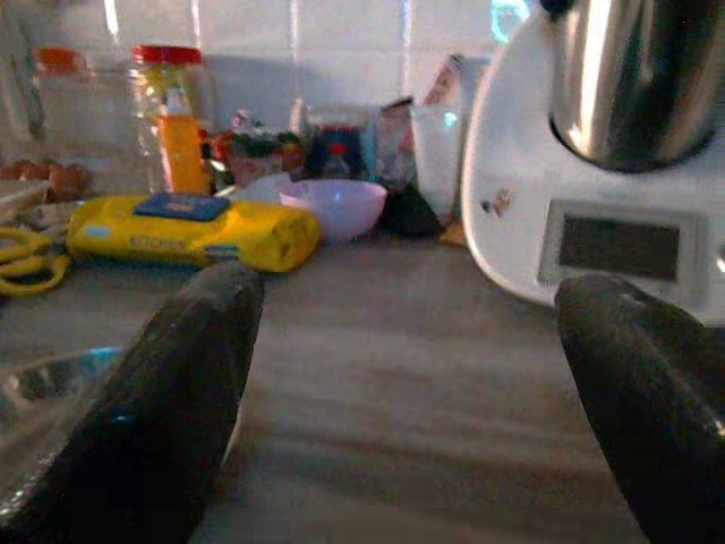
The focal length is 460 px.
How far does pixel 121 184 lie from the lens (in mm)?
780

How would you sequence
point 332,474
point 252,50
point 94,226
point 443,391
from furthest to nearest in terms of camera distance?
point 252,50
point 94,226
point 443,391
point 332,474

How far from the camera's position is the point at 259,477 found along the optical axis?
0.23 metres

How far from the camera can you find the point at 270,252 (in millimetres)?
438

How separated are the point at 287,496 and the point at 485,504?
9.5cm

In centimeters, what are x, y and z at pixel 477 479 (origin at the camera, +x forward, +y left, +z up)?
(23.2, -6.0, -10.8)

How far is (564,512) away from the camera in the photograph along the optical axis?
214 millimetres

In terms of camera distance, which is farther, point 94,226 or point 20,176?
point 20,176

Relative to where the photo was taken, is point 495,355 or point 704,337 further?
point 495,355

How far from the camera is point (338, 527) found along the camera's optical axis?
206 millimetres

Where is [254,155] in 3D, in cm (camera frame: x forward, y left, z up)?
(62.6, 14.2, 14.9)

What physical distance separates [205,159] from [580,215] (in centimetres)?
49.2

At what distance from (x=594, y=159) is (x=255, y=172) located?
418mm

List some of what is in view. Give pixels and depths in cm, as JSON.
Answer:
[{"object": "kitchen machine", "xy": [612, 193], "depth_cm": 40.3}]

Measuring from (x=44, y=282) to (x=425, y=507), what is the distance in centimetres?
40.0

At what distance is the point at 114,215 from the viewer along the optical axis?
0.48 meters

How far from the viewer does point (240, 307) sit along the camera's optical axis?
8.6cm

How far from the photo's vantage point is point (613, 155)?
16.13 inches
